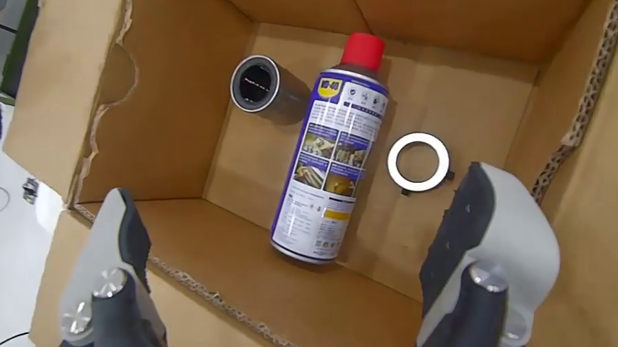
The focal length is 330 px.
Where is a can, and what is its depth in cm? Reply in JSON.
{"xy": [331, 143], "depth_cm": 26.7}
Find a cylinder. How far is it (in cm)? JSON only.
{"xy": [257, 83], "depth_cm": 30.2}
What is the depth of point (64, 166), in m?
0.267
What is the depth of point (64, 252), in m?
0.257
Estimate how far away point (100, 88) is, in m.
0.257
